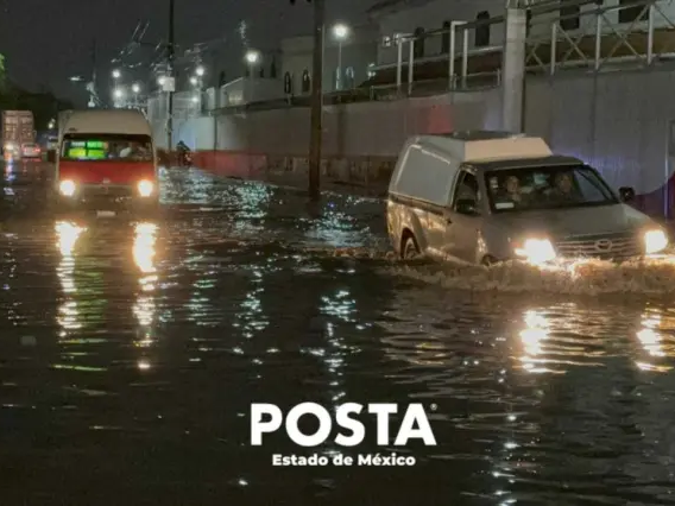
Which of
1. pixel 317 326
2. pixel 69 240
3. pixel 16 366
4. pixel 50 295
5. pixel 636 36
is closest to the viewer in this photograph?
pixel 16 366

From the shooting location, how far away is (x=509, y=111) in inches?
1142

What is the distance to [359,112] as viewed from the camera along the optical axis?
4412 centimetres

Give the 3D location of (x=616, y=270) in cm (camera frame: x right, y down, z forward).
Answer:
(316, 20, 1445)

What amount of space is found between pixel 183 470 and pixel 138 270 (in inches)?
423

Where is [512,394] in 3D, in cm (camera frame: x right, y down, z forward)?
(127, 103, 925)

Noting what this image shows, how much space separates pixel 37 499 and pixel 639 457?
11.3 feet

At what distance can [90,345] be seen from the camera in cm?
1137

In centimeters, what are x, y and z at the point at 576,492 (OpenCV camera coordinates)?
(127, 127, 678)

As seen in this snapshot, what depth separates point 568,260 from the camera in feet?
46.5

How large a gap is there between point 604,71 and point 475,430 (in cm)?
1927

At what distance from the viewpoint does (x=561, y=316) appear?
42.7 feet

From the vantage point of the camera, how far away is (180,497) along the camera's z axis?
6672 millimetres

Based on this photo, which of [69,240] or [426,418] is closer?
[426,418]

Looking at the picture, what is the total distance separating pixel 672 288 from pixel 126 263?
798 centimetres

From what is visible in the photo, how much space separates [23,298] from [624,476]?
924 cm

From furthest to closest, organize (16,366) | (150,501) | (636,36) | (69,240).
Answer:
(636,36) → (69,240) → (16,366) → (150,501)

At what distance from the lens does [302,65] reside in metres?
71.5

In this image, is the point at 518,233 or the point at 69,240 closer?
the point at 518,233

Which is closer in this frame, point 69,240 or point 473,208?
point 473,208

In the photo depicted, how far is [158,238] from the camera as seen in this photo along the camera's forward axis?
76.1 ft

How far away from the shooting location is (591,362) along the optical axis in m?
10.6

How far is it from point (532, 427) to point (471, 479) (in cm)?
134
